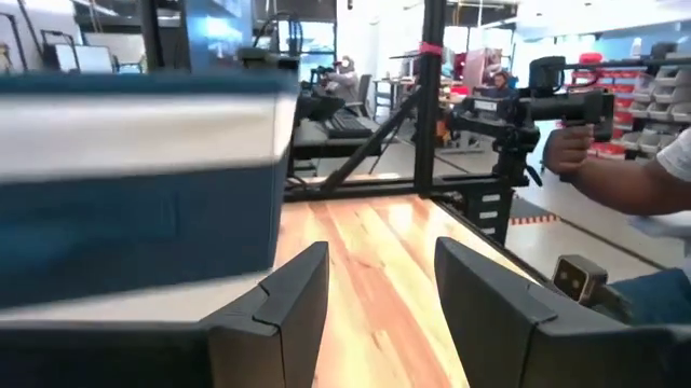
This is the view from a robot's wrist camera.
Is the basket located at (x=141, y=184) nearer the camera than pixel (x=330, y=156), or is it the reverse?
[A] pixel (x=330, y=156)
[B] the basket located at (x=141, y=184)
[B] the basket located at (x=141, y=184)
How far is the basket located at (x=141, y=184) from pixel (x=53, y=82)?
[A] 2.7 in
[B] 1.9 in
[B] 1.9 in
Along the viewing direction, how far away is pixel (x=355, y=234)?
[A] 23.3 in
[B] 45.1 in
[A] 23.3 in
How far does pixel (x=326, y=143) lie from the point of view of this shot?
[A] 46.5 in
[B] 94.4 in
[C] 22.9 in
[A] 46.5 in
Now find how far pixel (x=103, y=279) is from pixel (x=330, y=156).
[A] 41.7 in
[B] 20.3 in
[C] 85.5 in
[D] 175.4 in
[A] 41.7 in
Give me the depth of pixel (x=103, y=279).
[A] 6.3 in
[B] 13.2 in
[A] 6.3 in
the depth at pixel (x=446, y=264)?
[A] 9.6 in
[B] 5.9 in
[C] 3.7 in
[C] 3.7 in
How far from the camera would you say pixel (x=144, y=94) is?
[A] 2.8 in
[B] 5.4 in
[B] 5.4 in
